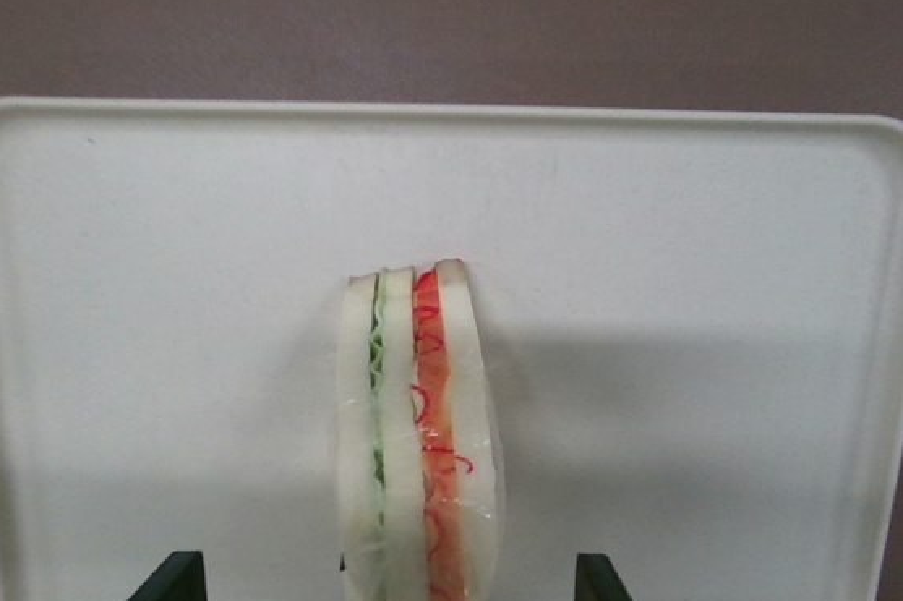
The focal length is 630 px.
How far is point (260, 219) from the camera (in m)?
0.245
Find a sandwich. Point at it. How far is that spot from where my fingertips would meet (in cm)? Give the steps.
Where the fingertips would meet: at (395, 563), depth ≈ 16.3 cm
Sandwich: at (415, 485), depth ≈ 19.1 cm
Ahead = object depth − fingertip depth = 19.1 − 16.3 = 2.8 cm
Right of the fingertips ≈ 0.4 cm
Down from the fingertips ≈ -1.5 cm
Distance = √(ahead² + right² + down²) = √(2.8² + 0.4² + (-1.5)²) = 3.2 cm
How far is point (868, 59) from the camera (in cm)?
23.3
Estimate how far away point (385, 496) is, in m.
0.190
